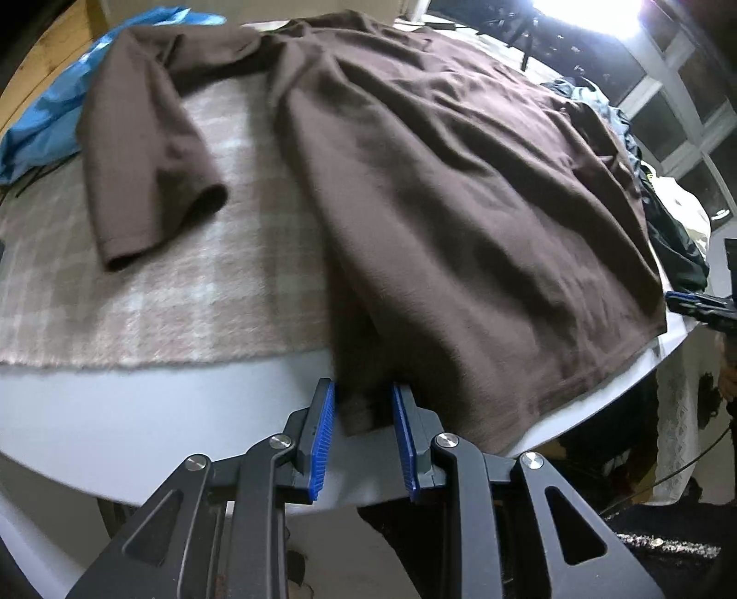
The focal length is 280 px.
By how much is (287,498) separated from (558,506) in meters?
0.075

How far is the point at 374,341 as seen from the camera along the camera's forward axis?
0.124 meters

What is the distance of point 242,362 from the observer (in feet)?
0.394

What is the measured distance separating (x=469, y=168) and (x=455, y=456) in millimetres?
163

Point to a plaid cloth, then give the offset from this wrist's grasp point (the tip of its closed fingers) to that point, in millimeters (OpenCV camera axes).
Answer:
(161, 300), offset (-105, -39, -10)

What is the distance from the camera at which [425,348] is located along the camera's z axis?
0.107 m

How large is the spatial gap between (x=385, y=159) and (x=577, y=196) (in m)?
0.155

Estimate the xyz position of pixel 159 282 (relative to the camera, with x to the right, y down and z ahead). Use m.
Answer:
(-0.109, -0.014, 0.122)

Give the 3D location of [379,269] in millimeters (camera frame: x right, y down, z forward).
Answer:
(7, -15, 110)

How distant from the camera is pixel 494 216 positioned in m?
0.141

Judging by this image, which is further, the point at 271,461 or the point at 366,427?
the point at 366,427

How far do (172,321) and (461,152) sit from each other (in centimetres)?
19.7

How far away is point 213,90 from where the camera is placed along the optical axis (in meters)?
0.180

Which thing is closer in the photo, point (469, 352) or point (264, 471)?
point (264, 471)

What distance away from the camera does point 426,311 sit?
108 millimetres

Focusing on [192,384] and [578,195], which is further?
[578,195]

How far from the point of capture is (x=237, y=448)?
107 mm

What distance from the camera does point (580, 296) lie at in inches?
5.77
